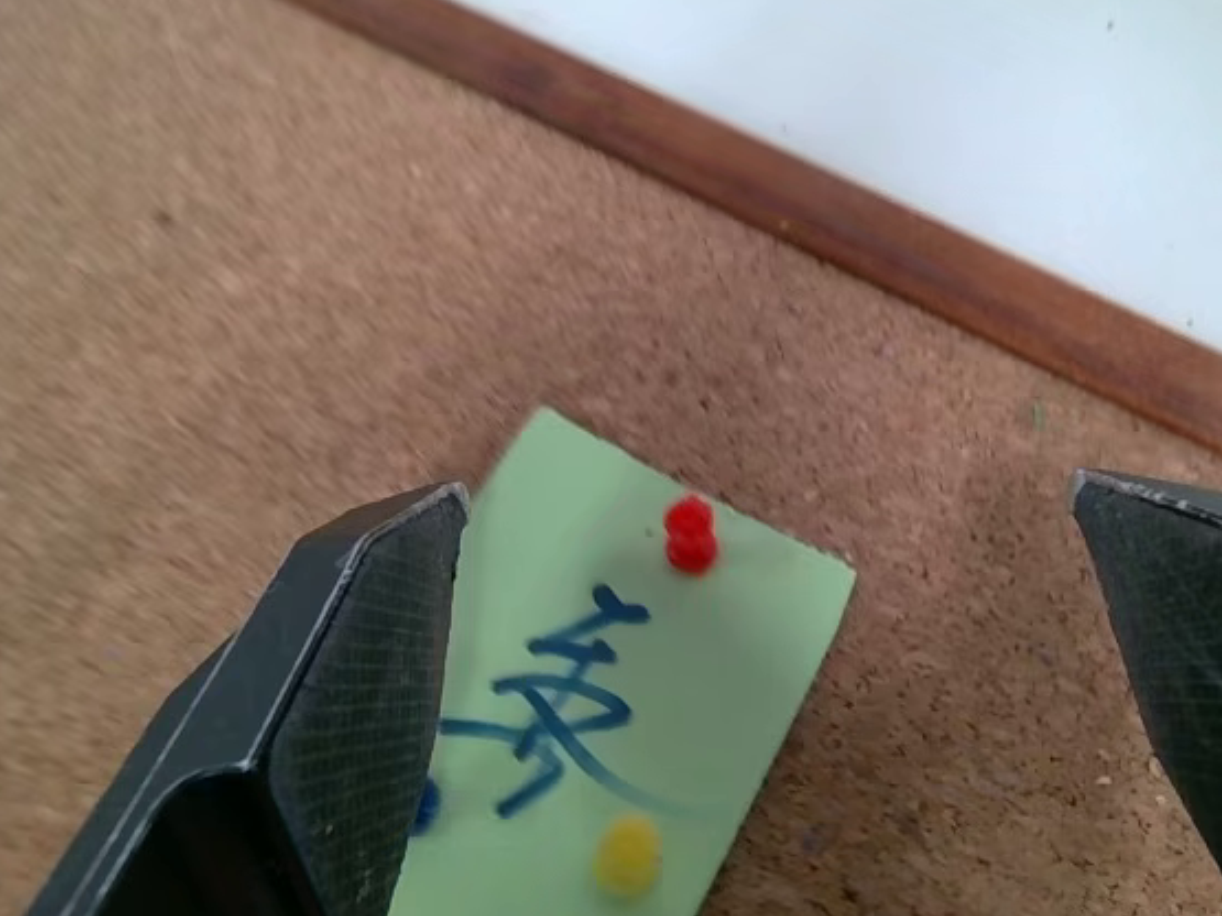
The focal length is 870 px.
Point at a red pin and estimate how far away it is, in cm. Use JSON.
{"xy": [690, 529], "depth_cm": 11.9}
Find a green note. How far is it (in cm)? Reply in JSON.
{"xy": [617, 754], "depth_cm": 10.7}
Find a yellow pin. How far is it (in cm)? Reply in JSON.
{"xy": [626, 853], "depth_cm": 10.2}
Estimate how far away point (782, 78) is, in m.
0.181
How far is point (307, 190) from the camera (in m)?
0.151
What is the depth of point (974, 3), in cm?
19.5
